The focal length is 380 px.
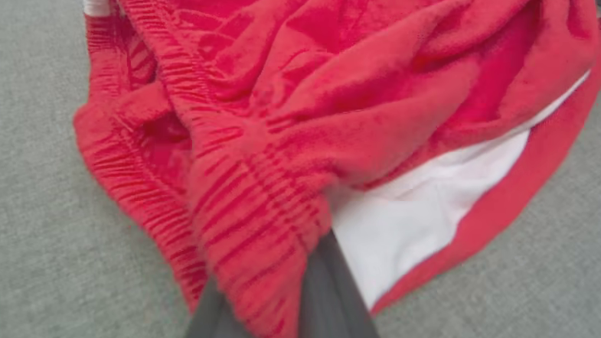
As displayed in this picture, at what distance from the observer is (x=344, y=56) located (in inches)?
5.24

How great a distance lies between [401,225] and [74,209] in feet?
0.369

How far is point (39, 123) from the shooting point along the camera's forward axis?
0.152 meters

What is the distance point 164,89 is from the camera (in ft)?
0.473

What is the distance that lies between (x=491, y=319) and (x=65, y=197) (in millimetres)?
149

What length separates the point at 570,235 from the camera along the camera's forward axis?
0.139 metres

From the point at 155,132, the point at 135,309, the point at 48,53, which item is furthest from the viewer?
the point at 48,53

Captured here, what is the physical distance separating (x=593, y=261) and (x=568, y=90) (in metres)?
0.072

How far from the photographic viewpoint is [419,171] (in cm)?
13.8

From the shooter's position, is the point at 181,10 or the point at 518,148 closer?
the point at 518,148

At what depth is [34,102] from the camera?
16.0 centimetres

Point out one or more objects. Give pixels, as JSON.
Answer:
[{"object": "waistband", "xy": [253, 228]}]

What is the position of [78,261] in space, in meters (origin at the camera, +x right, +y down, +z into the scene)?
(-0.071, 0.030, 0.119)

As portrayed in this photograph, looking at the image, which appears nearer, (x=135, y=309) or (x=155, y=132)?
(x=135, y=309)

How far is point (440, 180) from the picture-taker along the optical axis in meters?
0.138

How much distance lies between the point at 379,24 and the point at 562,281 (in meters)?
0.123

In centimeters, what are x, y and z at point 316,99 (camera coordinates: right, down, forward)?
(0.5, -2.3, 12.1)

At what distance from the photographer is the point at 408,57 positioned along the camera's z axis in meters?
0.140
